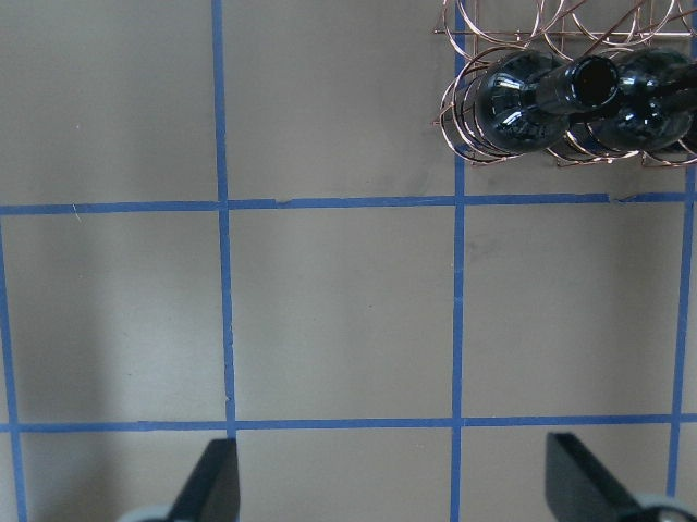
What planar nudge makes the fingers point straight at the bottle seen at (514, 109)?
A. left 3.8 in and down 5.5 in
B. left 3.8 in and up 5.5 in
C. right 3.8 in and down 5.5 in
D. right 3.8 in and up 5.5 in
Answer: D.
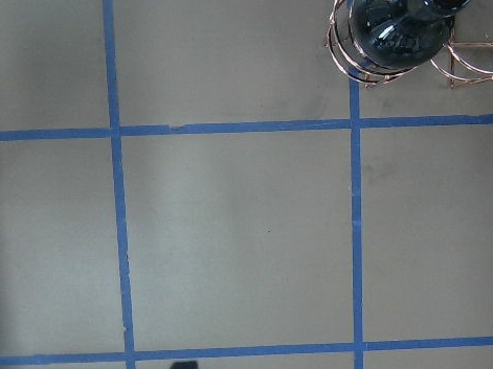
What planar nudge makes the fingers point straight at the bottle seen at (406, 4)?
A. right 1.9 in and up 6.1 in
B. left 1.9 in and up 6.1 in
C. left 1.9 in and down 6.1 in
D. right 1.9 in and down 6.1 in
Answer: A.
